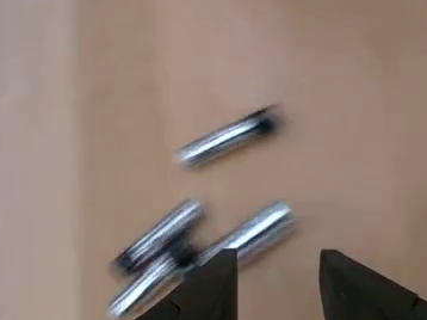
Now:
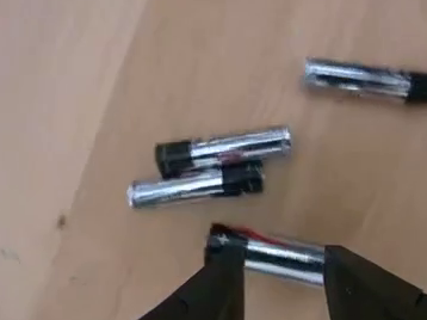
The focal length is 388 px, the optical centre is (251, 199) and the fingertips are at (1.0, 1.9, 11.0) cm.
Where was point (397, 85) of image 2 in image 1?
[244, 130]
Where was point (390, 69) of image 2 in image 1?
[235, 121]
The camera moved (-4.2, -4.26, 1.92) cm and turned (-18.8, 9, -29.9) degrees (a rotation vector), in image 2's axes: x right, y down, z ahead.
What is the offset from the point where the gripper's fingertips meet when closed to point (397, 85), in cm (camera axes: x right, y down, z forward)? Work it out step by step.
In image 1: (244, 130)
Lens distortion: small
With the camera's turn undone = (244, 130) rotated by (18.8, -9, 29.9) degrees = (256, -20)
Parallax in x = 256 - 397 = -141 px
Pixels from centre = 256 - 251 = 5 px
Depth = (focal length · move right - pixels from centre · move ahead) / parallax = (388 · (-4.2) - 5 · 1.92) / (-141) = (-1629.6 - 9.6) / (-141) = -1639.2 / (-141) = 11.6 cm
Right of the camera = (x - centre x) · depth / focal length = (397 - 251) · 11.6 / 388 = 4.4 cm
Down from the camera = (y - centre y) · depth / focal length = (85 - 199) · 11.6 / 388 = -3.4 cm
Offset = (right, down, depth) - fingertips = (4.4, -3.4, 11.6) - (1.0, 1.9, 11.0) = (3.4, -5.3, 0.6) cm
Between the fingers? no
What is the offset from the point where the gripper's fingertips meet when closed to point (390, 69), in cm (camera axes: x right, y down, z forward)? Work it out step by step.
In image 1: (235, 121)
Lens distortion: small
With the camera's turn undone = (235, 121) rotated by (18.8, -9, 29.9) degrees = (253, -36)
Parallax in x = 253 - 390 = -137 px
Pixels from centre = 253 - 251 = 2 px
Depth = (focal length · move right - pixels from centre · move ahead) / parallax = (388 · (-4.2) - 2 · 1.92) / (-137) = (-1629.6 - 3.84) / (-137) = -1633.44 / (-137) = 11.9 cm
Right of the camera = (x - centre x) · depth / focal length = (390 - 251) · 11.9 / 388 = 4.3 cm
Down from the camera = (y - centre y) · depth / focal length = (69 - 199) · 11.9 / 388 = -4.0 cm
Offset = (right, down, depth) - fingertips = (4.3, -4.0, 11.9) - (1.0, 1.9, 11.0) = (3.3, -5.9, 0.9) cm
Between the fingers? no
